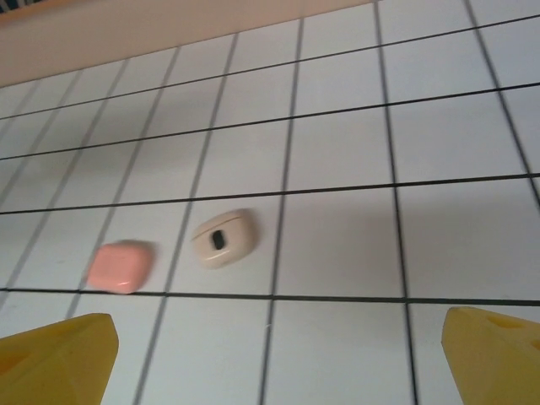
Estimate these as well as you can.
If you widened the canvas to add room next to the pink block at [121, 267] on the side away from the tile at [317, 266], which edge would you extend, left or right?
left
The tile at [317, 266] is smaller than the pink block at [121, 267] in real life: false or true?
false
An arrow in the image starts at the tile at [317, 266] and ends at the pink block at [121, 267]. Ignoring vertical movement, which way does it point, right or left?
left
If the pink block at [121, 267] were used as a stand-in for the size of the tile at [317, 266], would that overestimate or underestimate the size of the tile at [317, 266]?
underestimate
